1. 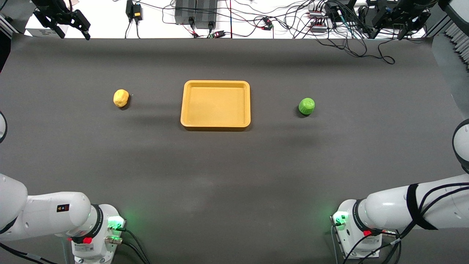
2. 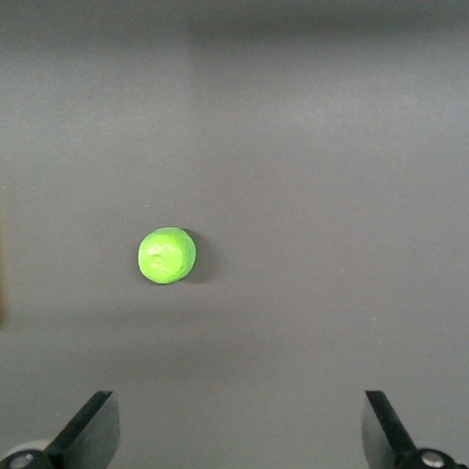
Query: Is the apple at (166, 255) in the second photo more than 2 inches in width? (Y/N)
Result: Y
